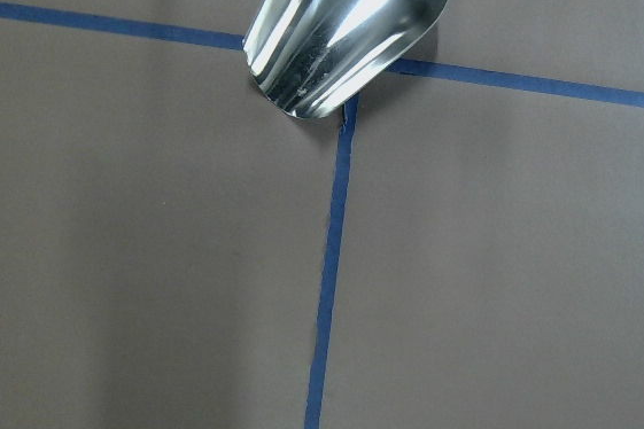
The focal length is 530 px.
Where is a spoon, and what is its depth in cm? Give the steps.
Position in the image: (346, 8)
Opposite edges: (249, 30), (427, 30)
Size in pixels = 427 − 249 = 178 px
Actual size ≈ 11.3 cm
Depth = focal length × actual size ÷ size in pixels = 530 × 11.3 ÷ 178 = 33.6 cm
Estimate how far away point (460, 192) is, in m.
0.362
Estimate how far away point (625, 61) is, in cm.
37.0
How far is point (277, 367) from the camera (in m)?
0.355
